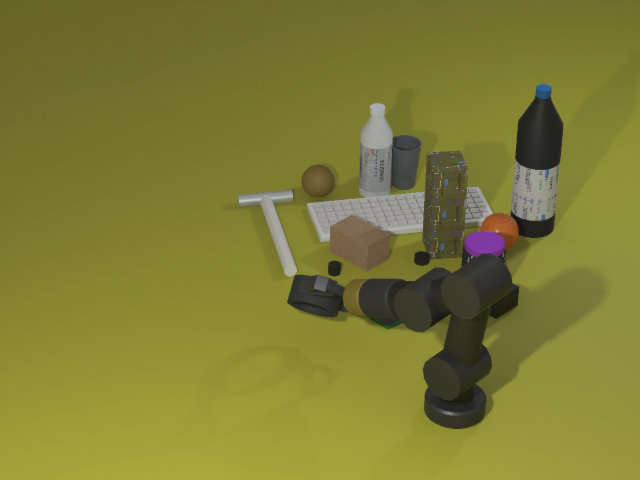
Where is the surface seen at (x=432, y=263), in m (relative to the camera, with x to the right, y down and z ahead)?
(0.217, 0.045, 3.848)

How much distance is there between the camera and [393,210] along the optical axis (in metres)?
3.980

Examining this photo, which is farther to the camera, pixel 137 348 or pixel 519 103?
pixel 519 103

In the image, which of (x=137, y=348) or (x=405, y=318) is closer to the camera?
(x=405, y=318)

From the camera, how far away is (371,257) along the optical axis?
12.500 ft

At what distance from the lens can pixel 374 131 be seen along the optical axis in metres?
3.972

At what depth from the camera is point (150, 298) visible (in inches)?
146.81

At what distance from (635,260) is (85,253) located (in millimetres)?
1065

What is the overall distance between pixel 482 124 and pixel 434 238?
55.9 centimetres

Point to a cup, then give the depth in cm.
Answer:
[405, 161], 403.3 cm

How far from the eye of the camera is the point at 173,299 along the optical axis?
372.8cm

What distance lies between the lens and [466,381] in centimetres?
336.0

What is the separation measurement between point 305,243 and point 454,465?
72.8cm

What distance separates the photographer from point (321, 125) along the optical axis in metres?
4.301

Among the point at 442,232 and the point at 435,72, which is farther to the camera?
the point at 435,72

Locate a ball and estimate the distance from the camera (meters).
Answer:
(317,181), 4.004 meters

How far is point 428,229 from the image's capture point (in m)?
3.846

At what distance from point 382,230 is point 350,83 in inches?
28.21

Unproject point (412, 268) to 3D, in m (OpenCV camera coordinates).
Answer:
(0.178, 0.055, 3.831)
